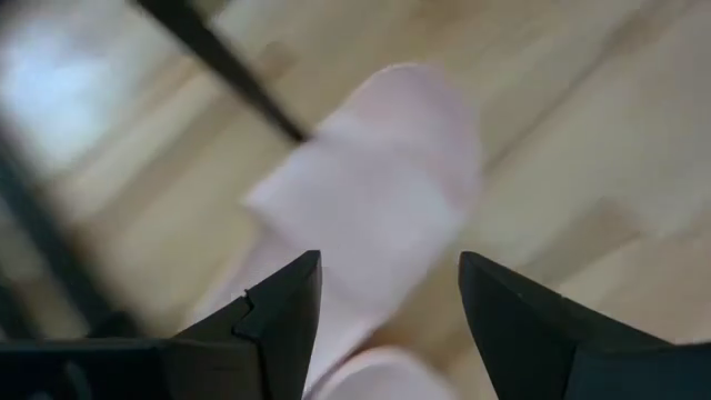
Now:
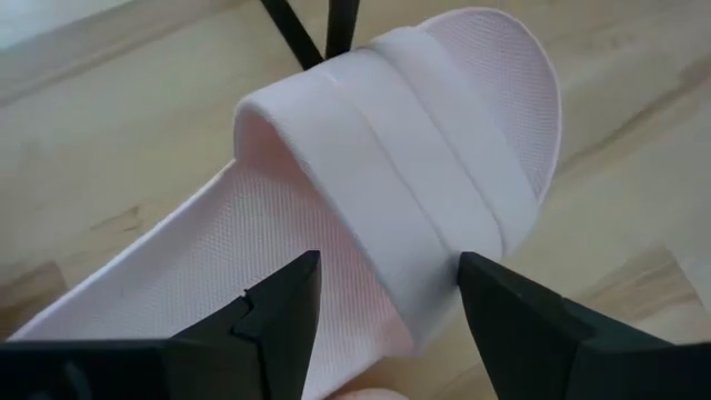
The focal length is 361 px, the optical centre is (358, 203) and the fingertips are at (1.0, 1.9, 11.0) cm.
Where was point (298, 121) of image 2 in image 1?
[284, 207]
